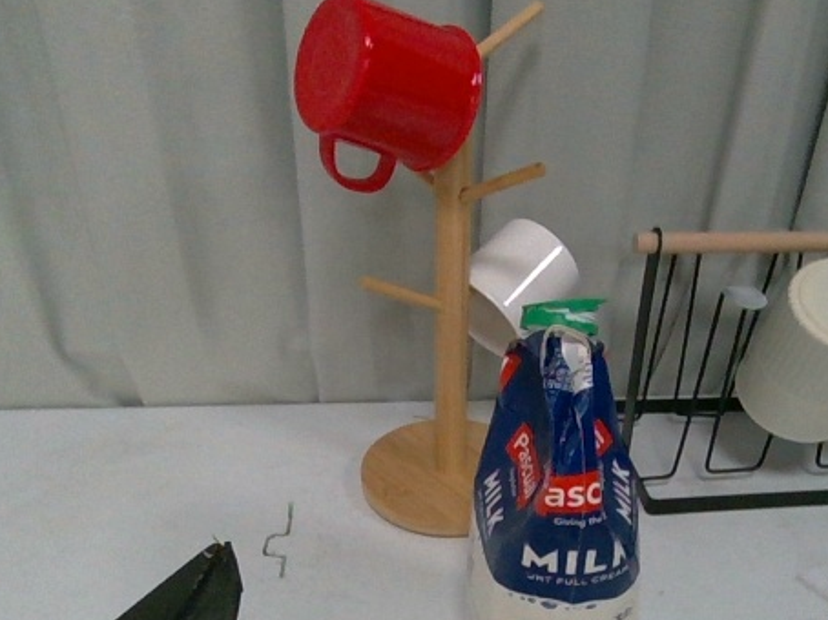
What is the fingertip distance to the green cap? It's 188mm.
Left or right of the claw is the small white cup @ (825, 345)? Pretty sure it's right.
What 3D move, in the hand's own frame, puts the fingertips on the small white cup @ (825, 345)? It's 197mm to the right, 109mm down and 290mm forward in the gripper's frame.
